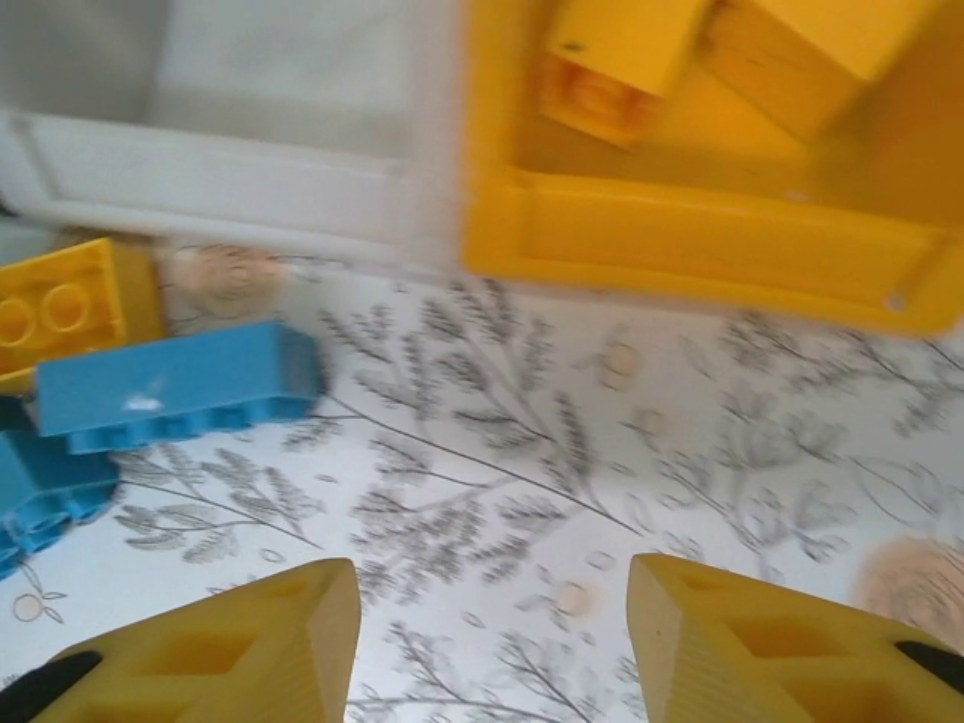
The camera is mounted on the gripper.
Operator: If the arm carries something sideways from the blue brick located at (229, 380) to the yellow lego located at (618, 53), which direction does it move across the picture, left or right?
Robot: Right
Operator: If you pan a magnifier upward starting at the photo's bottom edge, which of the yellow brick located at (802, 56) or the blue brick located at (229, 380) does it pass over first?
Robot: The blue brick
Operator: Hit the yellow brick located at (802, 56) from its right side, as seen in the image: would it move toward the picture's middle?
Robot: Yes
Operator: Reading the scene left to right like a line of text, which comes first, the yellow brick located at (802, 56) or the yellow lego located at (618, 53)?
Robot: The yellow lego
